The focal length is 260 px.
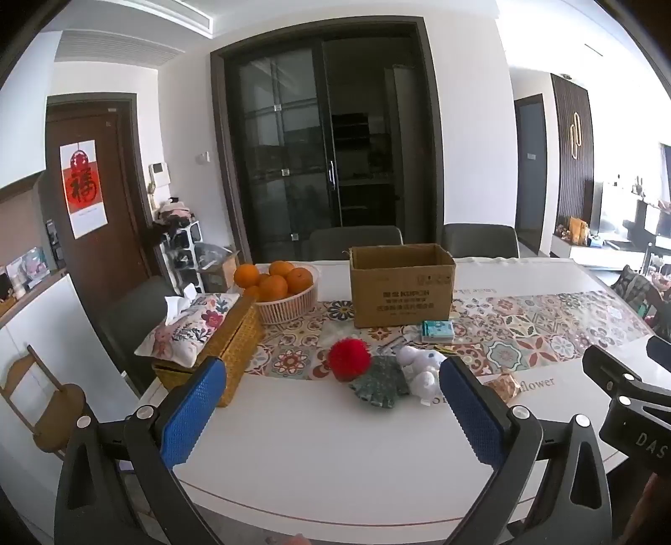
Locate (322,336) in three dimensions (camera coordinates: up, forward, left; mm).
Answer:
(-118, 586, 24)

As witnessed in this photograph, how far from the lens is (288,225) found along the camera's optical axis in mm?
1913

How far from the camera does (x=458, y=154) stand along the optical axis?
138.0 cm

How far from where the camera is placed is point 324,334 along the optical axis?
592 millimetres

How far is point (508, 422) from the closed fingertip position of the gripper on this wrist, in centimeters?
9.1

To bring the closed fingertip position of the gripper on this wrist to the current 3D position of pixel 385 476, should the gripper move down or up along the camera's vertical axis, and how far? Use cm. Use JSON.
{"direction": "down", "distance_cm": 23.1}

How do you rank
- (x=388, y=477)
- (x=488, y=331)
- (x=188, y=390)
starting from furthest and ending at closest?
(x=488, y=331)
(x=388, y=477)
(x=188, y=390)

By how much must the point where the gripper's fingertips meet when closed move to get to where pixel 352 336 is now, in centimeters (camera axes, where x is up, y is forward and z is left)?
(-8.1, 44.4, -4.6)

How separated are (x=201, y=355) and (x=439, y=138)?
5.562 feet

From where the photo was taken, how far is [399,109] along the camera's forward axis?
1.49 metres

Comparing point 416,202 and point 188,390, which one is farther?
point 416,202

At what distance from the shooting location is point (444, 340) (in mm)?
507

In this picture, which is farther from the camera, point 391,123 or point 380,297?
point 391,123

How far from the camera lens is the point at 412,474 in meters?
0.28

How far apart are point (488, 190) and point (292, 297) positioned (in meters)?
1.59

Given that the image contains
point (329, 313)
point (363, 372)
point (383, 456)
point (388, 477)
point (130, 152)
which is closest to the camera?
point (388, 477)

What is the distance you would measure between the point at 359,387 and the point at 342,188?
1802 millimetres

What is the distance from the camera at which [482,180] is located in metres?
1.42

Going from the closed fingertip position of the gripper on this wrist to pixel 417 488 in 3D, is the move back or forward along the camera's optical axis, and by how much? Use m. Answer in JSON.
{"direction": "forward", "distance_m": 0.124}

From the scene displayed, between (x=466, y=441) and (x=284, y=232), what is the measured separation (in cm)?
185.3

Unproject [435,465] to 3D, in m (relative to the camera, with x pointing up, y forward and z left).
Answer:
(-0.258, 0.280, -0.147)

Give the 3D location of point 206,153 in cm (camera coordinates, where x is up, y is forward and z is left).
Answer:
(99.2, 159.4, 95.1)

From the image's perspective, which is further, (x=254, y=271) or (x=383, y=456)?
(x=254, y=271)

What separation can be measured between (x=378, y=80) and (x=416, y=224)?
3.822 feet

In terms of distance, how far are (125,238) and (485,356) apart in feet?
7.29

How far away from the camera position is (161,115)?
4.752 feet

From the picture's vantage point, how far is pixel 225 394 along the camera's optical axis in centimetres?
40.6
